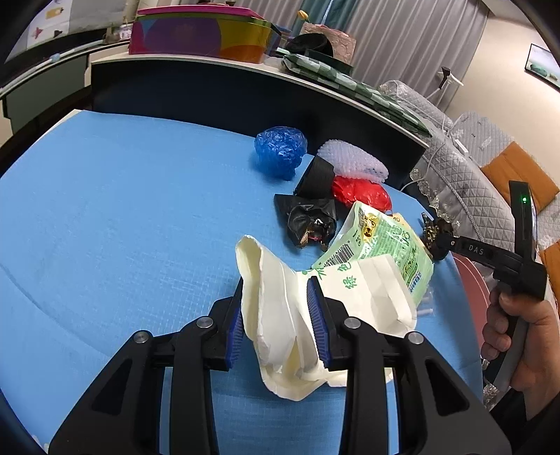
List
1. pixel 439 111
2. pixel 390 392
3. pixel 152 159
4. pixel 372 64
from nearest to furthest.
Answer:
pixel 390 392 → pixel 152 159 → pixel 439 111 → pixel 372 64

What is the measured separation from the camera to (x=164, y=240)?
0.489 feet

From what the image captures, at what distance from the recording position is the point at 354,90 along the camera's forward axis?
24.4 cm

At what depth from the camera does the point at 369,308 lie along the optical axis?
0.453 feet

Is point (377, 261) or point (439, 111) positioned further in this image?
point (439, 111)

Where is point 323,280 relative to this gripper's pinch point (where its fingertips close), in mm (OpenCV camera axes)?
(31, 2, 18)

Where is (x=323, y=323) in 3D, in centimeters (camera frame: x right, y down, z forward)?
(1.7, 3.9, 8.1)

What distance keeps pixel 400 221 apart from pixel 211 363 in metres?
0.24

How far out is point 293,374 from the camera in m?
0.10

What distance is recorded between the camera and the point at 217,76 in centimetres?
22.4

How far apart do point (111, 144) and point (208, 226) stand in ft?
0.63

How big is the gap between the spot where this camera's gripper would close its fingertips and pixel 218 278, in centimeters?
4.6

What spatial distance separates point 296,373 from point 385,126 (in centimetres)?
31.0

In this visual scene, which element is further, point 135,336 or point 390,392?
point 390,392

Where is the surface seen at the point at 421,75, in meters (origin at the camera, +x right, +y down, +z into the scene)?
(1.428, -1.543, 1.404)

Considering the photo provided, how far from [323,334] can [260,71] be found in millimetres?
283

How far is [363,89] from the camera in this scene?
0.793ft

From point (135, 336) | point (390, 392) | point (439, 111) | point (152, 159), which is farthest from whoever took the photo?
point (439, 111)

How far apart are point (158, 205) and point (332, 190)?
0.17 meters

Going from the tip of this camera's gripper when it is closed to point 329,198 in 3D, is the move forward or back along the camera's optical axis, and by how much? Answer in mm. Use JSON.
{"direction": "forward", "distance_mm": 74}

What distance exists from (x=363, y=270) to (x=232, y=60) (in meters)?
0.31

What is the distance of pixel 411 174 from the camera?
96.8 cm

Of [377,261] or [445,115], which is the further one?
[445,115]

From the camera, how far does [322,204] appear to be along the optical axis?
196 mm

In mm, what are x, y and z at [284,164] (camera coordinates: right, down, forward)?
(4, -67, 220)

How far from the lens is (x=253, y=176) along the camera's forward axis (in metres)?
0.23

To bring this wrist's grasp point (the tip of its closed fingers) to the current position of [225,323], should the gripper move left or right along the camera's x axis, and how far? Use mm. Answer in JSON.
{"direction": "left", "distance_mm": 22}
